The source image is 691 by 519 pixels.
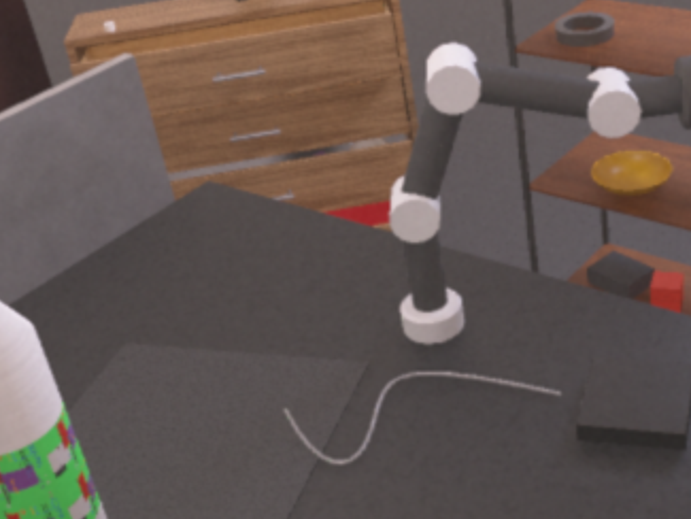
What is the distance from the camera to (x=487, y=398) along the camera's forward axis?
1.137m

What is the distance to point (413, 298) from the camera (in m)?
1.226

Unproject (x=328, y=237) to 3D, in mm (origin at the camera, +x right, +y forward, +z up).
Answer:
(-22, 1468, 30)

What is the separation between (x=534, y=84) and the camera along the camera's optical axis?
1.076 m

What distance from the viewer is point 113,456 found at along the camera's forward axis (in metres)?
1.169

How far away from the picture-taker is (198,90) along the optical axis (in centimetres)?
244.7

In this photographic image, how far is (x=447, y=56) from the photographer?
107.6 cm

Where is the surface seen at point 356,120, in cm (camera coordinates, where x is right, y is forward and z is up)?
(2.4, 255.0, 32.1)

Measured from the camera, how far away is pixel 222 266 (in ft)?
4.760

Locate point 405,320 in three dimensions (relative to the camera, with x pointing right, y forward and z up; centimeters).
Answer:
(6.6, 123.3, -6.7)

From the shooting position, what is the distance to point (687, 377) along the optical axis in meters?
1.074

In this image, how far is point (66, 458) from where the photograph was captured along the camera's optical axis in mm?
992
